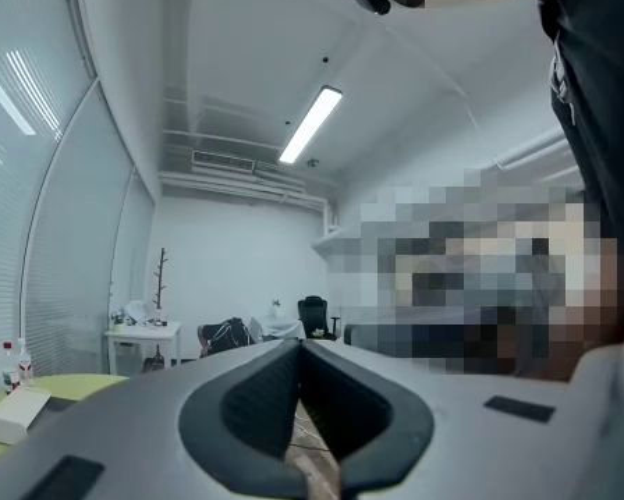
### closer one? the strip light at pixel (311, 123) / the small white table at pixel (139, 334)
the small white table

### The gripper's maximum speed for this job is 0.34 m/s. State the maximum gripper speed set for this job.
The maximum gripper speed is 0.34 m/s.

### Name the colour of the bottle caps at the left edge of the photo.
Red

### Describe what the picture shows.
A wide-angle view from a gripper shows a white-walled room with a lit ceiling light, a white table, a black office chair and a coat stand, with glass panels on the left and a pixelated area on the right.

